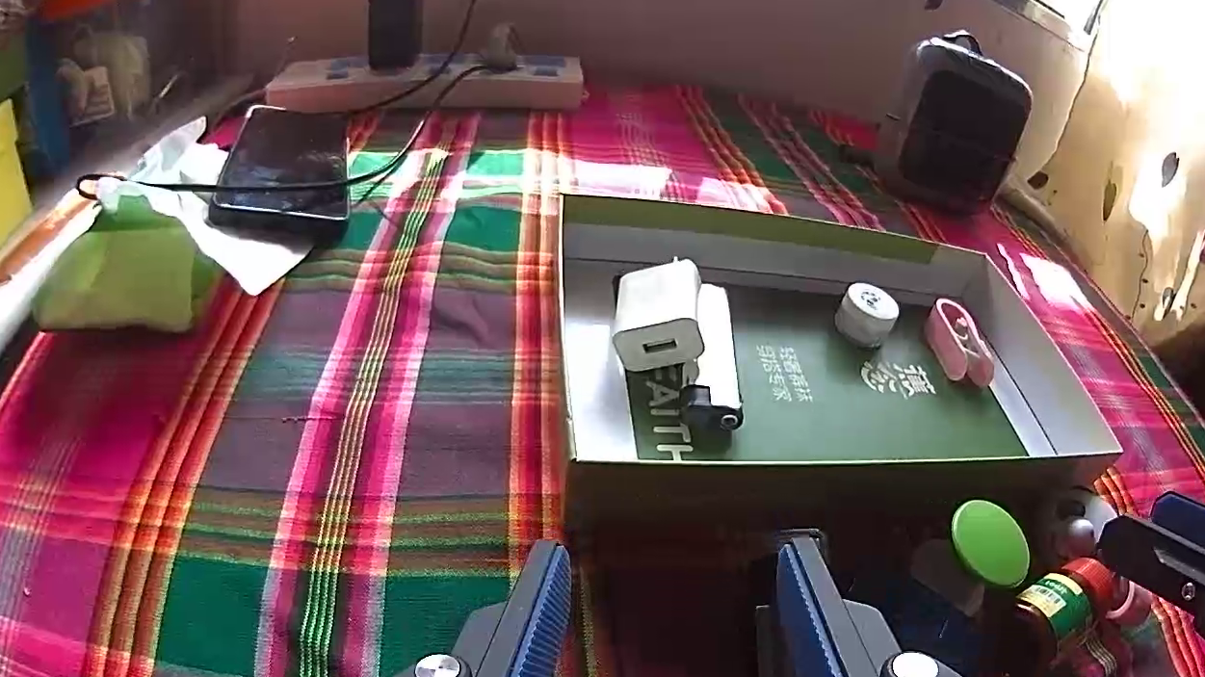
[request] Using a depth slice that isolates whichever of the white charger block at pixel (657,332) and the power strip is nearer, would the slice exclude the power strip?
[reply] Yes
[request] Suppose a laser rangefinder on the camera measures both. Which reflection returns sooner, the power strip or the white charger block at pixel (657,332)?
[reply] The white charger block
[request] When handing tools across in bottom-to-top image order, which of the white charger block at pixel (657,332) or the power strip passes over first?
[reply] The white charger block
[request] A point further along the ray from the power strip past the white charger block at pixel (657,332) lies on which side of the white charger block at pixel (657,332), left or right?
[reply] Right
[request] Nudging the phone so it sits further from the image's vertical centre line means moving it which way, right or left?
[reply] Left
